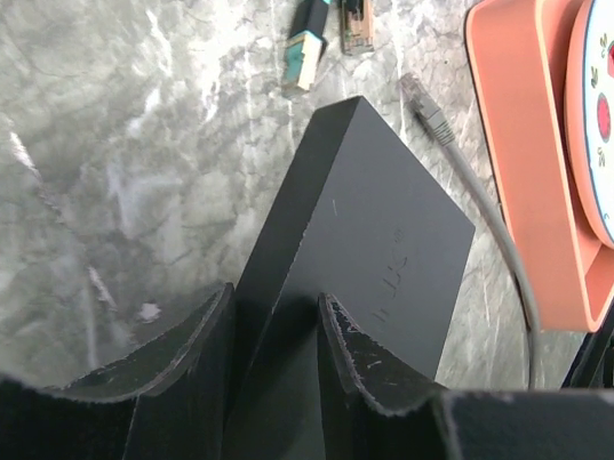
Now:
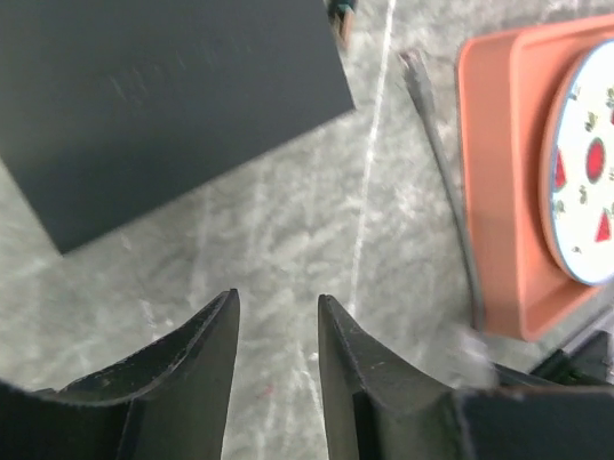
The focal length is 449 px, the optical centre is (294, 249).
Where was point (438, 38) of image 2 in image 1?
[442, 11]
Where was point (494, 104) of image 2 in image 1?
[520, 76]
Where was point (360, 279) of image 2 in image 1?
hidden
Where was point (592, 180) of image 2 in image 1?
[605, 139]
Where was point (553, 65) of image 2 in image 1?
[554, 22]
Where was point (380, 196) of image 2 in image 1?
hidden
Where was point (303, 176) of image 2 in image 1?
hidden
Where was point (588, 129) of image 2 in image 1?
[593, 85]
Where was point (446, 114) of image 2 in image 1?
[466, 98]
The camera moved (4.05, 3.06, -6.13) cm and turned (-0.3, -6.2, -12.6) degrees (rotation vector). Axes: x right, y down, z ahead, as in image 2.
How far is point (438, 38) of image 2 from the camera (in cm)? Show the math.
Same point in image 1: (442, 11)
Lens distortion: small
Without the rotation = (442, 11) rotated by (0.3, 6.2, 12.6) degrees = (551, 42)
Disparity in x = 551 − 438 = 113 px
Pixels from centre = 551 − 294 = 257 px
Depth = (focal length × move right − pixels from centre × move ahead) / disparity = (449 × 4.05 − 257 × (-6.13)) / 113 = (1818.45 − (-1575.41)) / 113 = 3393.86 / 113 = 30.0 cm
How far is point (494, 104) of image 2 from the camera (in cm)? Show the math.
Same point in image 1: (520, 76)
Lens distortion: small
Without the rotation = (520, 76) rotated by (0.3, 6.2, 12.6) degrees = (621, 124)
Disparity in x = 621 − 494 = 127 px
Pixels from centre = 621 − 294 = 327 px
Depth = (focal length × move right − pixels from centre × move ahead) / disparity = (449 × 4.05 − 327 × (-6.13)) / 127 = (1818.45 − (-2004.51)) / 127 = 3822.96 / 127 = 30.1 cm
